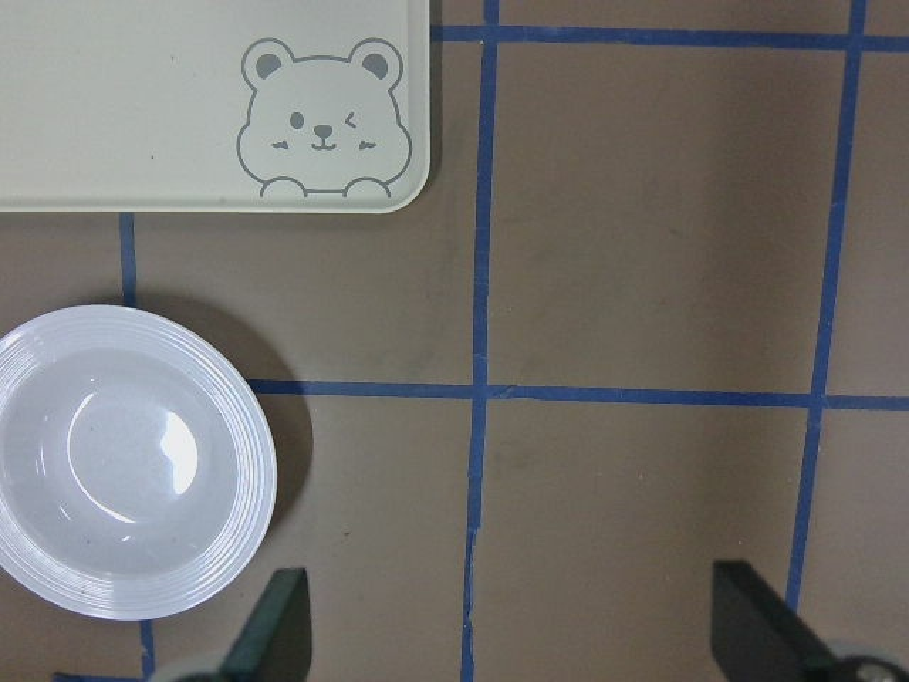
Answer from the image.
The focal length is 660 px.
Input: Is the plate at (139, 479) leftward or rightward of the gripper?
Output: left
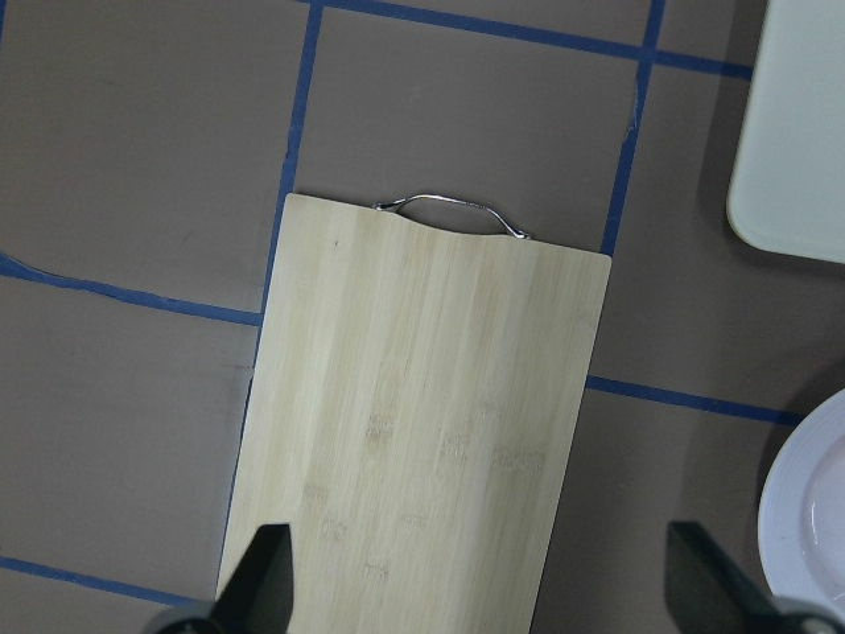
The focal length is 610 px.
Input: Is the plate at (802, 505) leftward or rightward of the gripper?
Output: right
